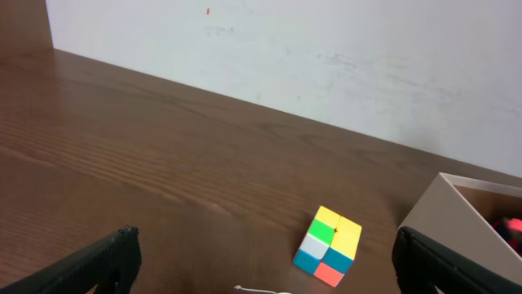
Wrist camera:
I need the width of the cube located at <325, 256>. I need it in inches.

It measures about 1.9 inches.

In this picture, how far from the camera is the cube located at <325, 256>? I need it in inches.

Roughly 10.2 inches.

